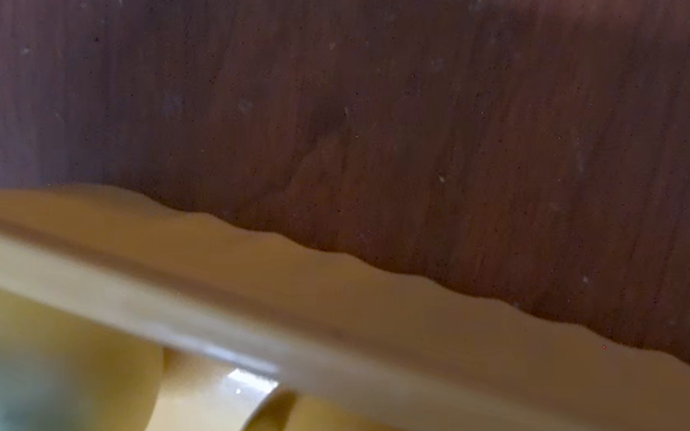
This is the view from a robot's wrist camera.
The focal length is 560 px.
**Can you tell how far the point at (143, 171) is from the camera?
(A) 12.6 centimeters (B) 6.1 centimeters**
(A) 12.6 centimeters

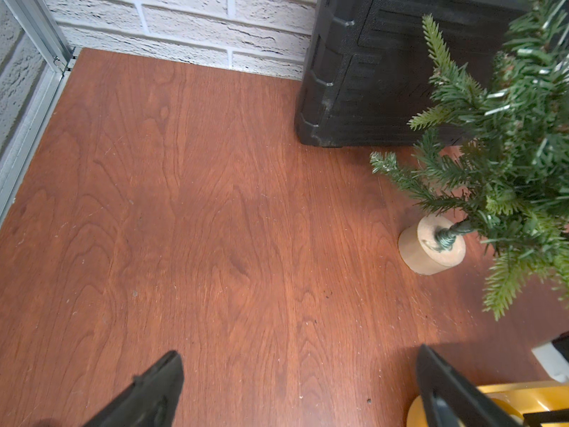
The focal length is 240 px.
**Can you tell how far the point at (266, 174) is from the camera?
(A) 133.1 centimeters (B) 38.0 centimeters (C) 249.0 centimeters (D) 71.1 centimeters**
(B) 38.0 centimeters

